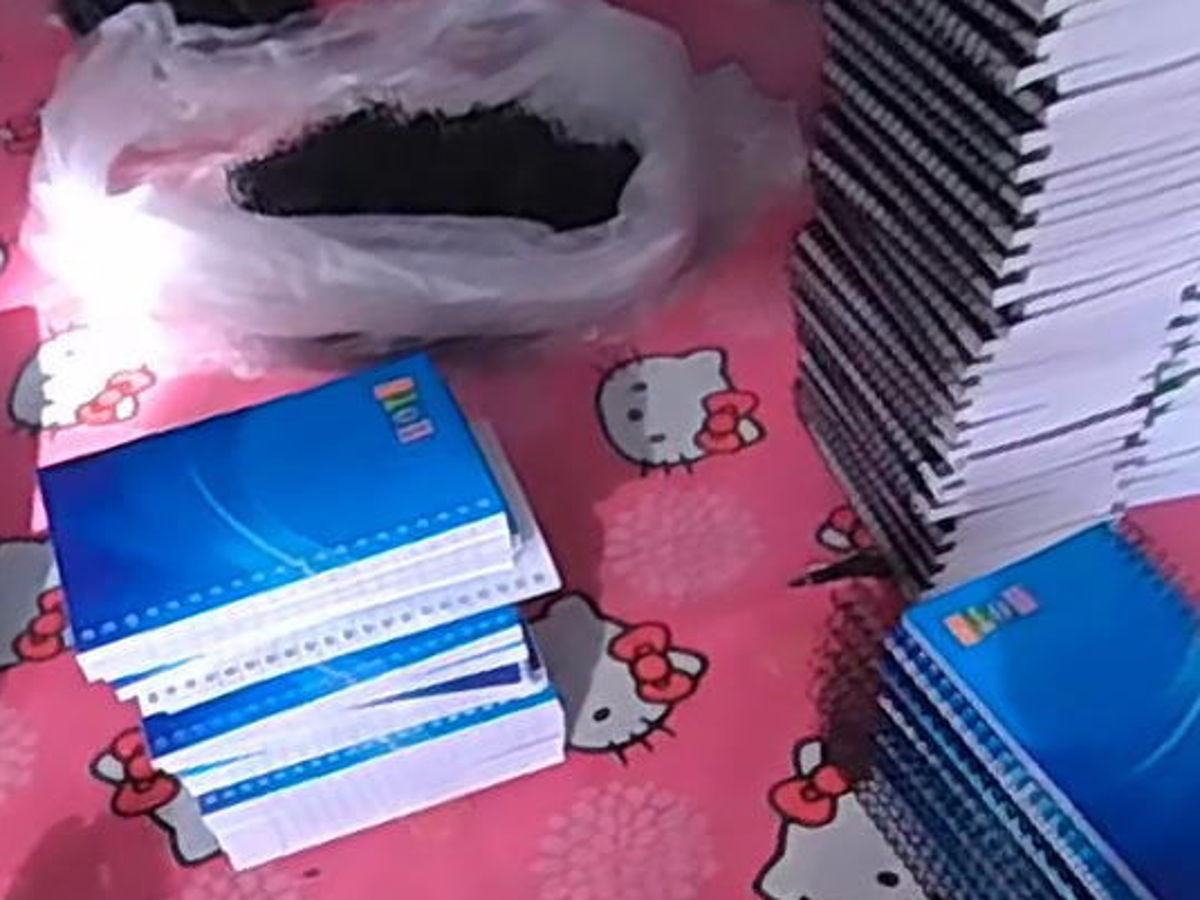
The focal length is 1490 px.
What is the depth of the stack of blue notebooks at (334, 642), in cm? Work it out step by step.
Opposite edges: (81, 672), (538, 522)
Real size ≈ 16.6 cm
Size in the image = √((538 − 81)² + (672 − 522)²) = 481 px
Distance from the camera = focal length × real size ÷ size in the image = 1490 × 16.6 ÷ 481 = 51.4 cm
